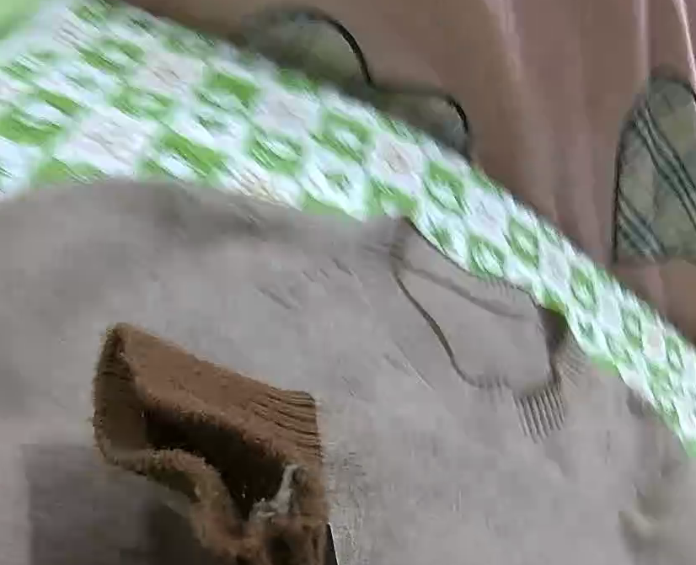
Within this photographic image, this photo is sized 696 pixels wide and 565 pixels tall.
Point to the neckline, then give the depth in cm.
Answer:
(489, 335), 27.0 cm

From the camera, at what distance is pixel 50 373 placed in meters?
0.133

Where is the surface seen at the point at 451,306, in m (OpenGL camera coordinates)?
(0.053, -0.011, -0.267)

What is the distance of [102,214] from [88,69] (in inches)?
4.91

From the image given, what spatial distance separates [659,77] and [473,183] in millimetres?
197

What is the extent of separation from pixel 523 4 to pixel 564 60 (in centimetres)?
5.4

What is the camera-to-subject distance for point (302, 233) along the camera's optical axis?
9.40 inches

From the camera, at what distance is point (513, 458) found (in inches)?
8.74

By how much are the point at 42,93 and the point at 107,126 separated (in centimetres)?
4.2

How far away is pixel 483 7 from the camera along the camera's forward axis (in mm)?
319

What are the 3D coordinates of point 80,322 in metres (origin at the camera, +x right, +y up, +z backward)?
(-0.084, -0.010, -0.150)

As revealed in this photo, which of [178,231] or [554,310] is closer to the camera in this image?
[178,231]

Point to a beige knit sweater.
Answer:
(464, 512)

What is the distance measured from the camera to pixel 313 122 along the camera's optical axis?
12.46 inches

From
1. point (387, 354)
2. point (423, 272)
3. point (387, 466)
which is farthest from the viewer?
point (423, 272)

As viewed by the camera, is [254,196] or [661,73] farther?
[661,73]

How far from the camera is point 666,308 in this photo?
0.488 meters

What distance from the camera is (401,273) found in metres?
0.261

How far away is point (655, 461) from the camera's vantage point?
29.5 cm
